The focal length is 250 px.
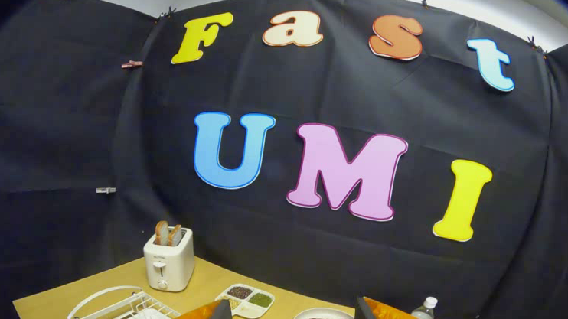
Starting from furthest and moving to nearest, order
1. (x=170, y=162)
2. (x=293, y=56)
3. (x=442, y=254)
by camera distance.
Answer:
(x=170, y=162) > (x=293, y=56) > (x=442, y=254)

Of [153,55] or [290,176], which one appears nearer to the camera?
[290,176]

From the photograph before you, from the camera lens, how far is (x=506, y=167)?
569mm

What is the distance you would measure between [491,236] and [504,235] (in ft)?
0.196

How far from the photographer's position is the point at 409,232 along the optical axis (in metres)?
0.655

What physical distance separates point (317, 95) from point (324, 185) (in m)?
0.323

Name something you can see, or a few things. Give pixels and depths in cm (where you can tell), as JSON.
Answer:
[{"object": "white toaster", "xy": [170, 261], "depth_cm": 57.9}, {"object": "water bottle", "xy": [426, 309]}, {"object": "white wire dish rack", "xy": [109, 304]}, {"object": "wooden table", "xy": [54, 315]}]

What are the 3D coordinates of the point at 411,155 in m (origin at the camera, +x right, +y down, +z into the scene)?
(0.369, -0.026, 0.669)

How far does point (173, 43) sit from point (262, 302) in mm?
1241

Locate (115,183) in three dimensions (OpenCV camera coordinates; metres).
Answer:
(-0.783, 0.089, 0.978)

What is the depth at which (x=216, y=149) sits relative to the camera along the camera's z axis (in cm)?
85.9

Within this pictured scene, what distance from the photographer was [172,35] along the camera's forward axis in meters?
0.975

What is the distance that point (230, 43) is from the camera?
0.869 meters

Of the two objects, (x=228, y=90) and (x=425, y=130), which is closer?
(x=425, y=130)

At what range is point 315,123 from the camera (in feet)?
2.486

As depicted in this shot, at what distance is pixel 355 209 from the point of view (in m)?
0.709

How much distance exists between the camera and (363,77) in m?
0.717

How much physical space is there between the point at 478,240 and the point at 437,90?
562 millimetres
